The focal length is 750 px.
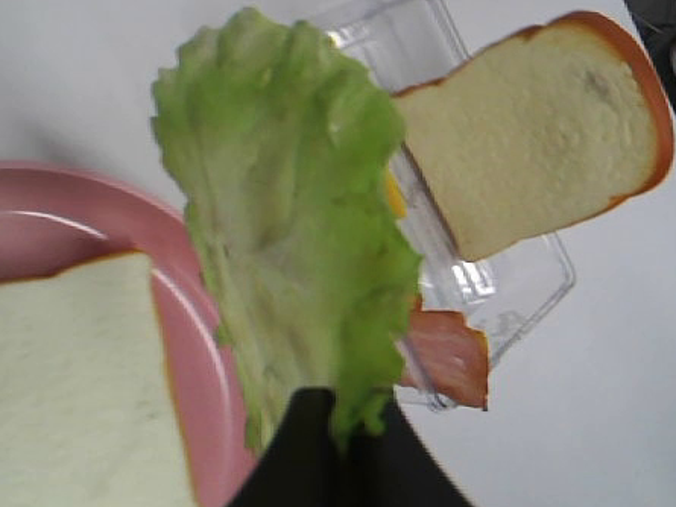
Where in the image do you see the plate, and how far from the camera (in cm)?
[8,217], 28.2 cm

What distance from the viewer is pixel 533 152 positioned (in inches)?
14.89

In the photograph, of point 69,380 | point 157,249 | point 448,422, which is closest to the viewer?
point 69,380

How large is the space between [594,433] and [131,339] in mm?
331

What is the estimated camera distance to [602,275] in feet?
1.740

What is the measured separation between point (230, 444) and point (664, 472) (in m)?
0.350

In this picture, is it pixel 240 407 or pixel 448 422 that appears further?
pixel 448 422

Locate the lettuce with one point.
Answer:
(290, 233)

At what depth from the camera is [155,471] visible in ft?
0.935

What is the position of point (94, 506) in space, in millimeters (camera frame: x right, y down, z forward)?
(-86, 89, 268)

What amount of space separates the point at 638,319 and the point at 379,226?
0.485 meters

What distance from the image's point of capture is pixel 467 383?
12.48 inches

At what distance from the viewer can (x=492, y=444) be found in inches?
17.04

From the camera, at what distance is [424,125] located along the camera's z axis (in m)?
0.414

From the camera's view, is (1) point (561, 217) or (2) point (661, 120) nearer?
(2) point (661, 120)

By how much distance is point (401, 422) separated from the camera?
0.104 metres

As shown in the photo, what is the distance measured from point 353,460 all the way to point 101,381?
0.648 ft

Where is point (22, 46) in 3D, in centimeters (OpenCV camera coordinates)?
(-13.1, -8.6, 31.3)

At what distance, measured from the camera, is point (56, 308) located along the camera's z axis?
0.272 metres
